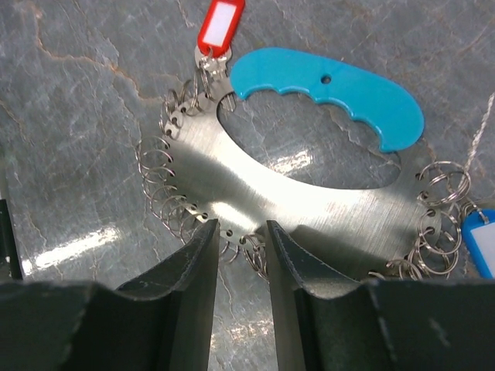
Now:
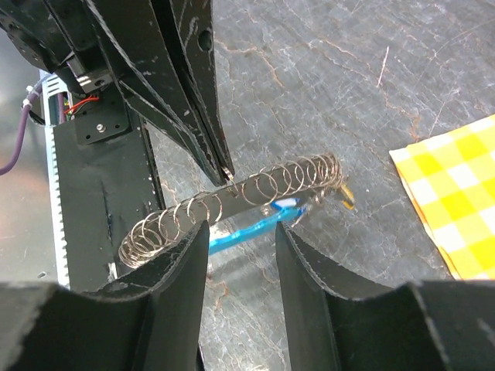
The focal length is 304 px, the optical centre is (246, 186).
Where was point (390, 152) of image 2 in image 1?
out of view
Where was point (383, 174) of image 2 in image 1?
out of view
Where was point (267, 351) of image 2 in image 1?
out of view
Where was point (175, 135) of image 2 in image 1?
moved
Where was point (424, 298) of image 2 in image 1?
on the gripper
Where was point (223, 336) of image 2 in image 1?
out of view
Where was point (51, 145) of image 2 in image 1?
out of view
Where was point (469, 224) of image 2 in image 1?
out of view
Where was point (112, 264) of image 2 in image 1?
out of view
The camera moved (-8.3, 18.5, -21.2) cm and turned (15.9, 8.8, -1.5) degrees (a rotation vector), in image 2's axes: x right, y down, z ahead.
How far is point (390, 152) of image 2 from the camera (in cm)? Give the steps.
Match in image 1: out of view, so can't triangulate
Estimated depth ~ 32.5 cm
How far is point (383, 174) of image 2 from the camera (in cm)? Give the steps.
Match in image 1: out of view, so can't triangulate
Estimated depth ~ 33.1 cm
